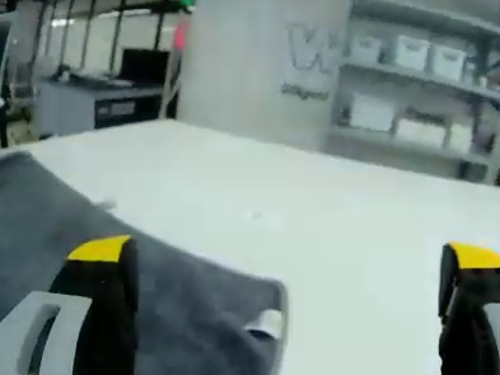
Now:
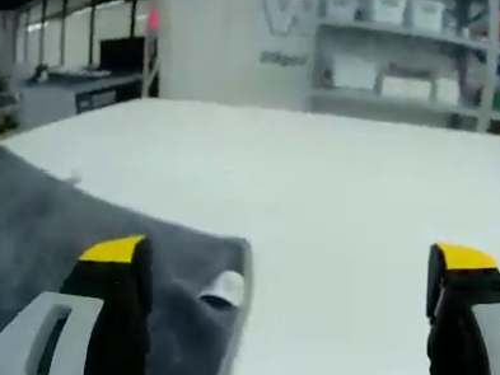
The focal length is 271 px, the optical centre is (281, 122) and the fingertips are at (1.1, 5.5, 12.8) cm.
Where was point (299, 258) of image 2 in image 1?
[326, 301]
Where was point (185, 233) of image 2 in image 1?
[224, 271]
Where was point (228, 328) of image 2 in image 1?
[270, 357]
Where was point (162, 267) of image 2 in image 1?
[206, 302]
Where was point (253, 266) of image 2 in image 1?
[288, 307]
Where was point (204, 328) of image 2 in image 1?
[251, 357]
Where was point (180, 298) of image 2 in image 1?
[227, 330]
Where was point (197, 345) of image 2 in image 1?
[247, 371]
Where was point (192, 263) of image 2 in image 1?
[234, 299]
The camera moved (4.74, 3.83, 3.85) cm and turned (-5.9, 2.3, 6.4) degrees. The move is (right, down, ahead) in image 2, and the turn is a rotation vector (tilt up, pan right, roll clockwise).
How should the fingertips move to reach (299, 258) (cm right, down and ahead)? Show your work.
In image 1: (326, 301)
Lens distortion: too large to triangulate
Depth ~ 26.7 cm
Right of the camera ~ 1.9 cm
Down from the camera ~ 14.8 cm
From the fingertips = (right, down, depth) - fingertips = (1.9, 14.8, 26.7) - (1.1, 5.5, 12.8) = (0.8, 9.3, 13.9) cm
Between the fingers? no
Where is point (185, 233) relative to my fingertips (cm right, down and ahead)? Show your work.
In image 1: (224, 271)
Lens distortion: too large to triangulate
Depth ~ 28.2 cm
Right of the camera ~ -11.3 cm
Down from the camera ~ 12.9 cm
From the fingertips = (right, down, depth) - fingertips = (-11.3, 12.9, 28.2) - (1.1, 5.5, 12.8) = (-12.4, 7.4, 15.4) cm
Between the fingers? no
